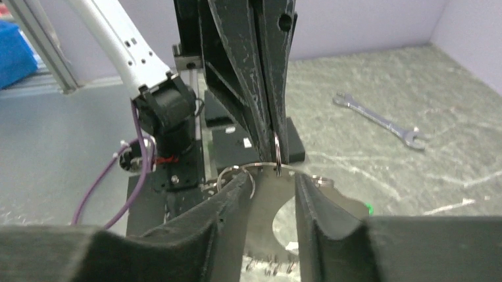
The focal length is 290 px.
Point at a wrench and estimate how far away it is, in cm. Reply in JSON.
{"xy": [343, 99], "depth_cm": 65.5}
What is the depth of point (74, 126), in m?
0.585
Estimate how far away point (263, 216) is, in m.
0.169
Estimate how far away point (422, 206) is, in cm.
46.3
